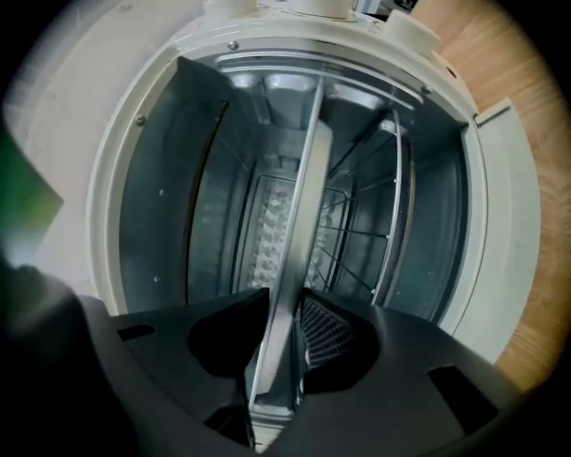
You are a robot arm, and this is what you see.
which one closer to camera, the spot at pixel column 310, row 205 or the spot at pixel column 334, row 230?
The spot at pixel column 310, row 205
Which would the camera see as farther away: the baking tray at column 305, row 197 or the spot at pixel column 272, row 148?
The spot at pixel column 272, row 148
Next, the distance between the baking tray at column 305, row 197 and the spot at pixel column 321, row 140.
4 cm
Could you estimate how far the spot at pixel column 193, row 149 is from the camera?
11 cm
